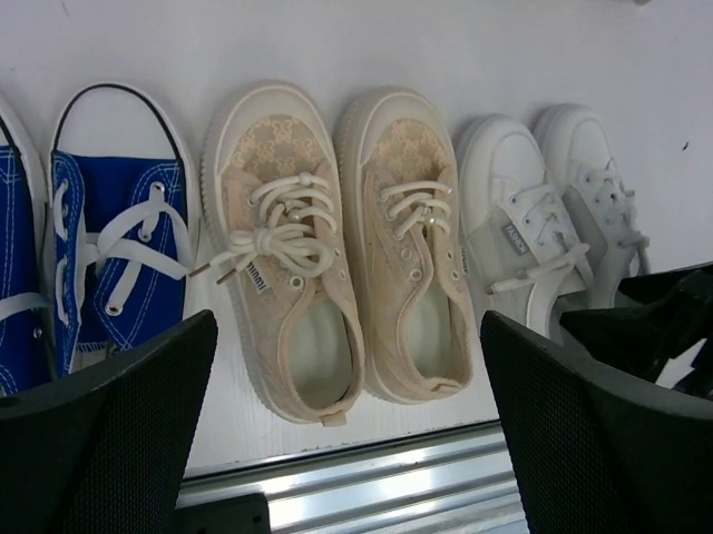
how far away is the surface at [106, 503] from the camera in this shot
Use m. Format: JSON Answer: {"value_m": 0.084}
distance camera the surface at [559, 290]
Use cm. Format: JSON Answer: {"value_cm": 33.9}
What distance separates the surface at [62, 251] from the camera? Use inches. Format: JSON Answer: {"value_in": 9.7}
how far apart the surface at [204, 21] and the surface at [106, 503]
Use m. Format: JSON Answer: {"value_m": 0.342}
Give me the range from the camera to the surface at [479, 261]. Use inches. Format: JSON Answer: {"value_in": 14.3}
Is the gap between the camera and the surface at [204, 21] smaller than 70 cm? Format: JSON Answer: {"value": true}
